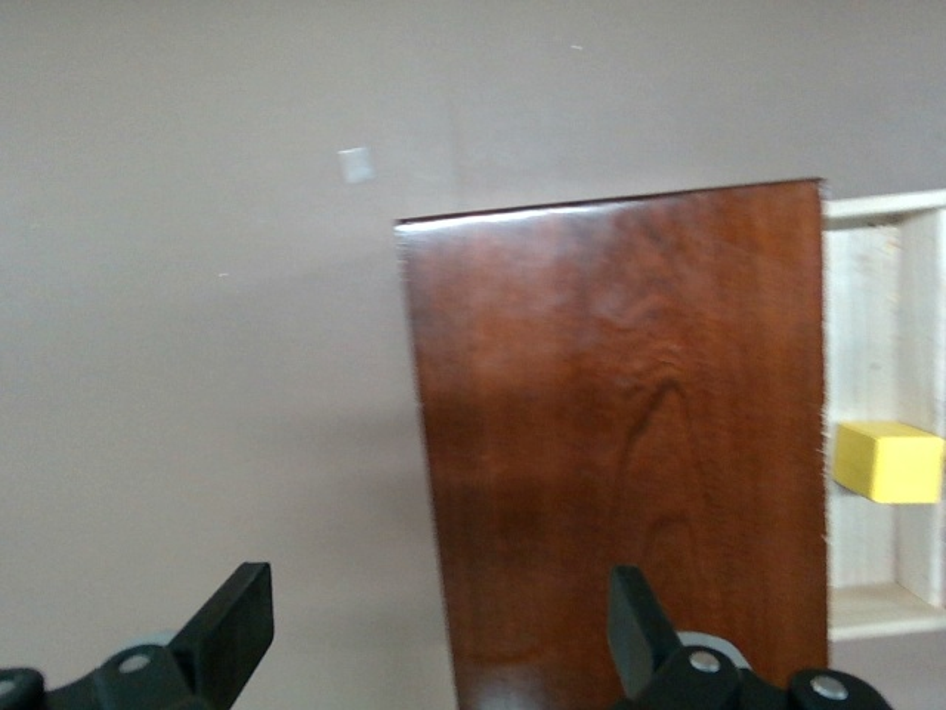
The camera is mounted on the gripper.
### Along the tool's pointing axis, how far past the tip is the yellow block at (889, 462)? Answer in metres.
Something like 0.238 m.

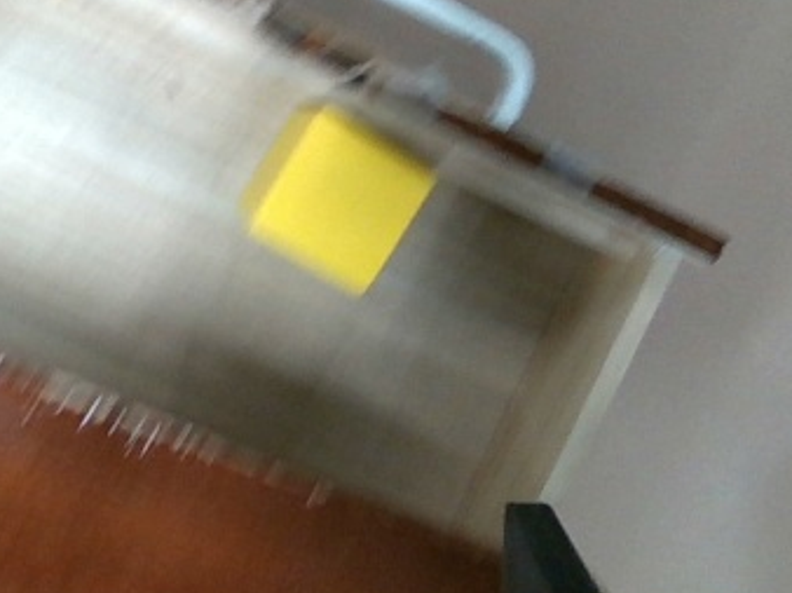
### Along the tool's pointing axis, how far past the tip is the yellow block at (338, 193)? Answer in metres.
Something like 0.152 m.

